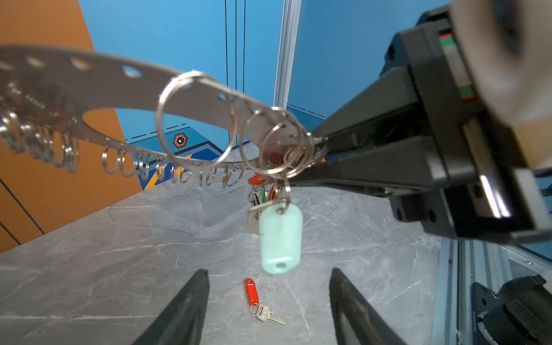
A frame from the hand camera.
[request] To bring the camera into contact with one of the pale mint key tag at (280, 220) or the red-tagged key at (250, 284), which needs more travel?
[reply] The red-tagged key.
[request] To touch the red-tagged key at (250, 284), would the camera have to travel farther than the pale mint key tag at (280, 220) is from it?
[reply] Yes.
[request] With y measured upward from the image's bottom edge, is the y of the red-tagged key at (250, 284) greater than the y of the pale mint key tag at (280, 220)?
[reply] No.
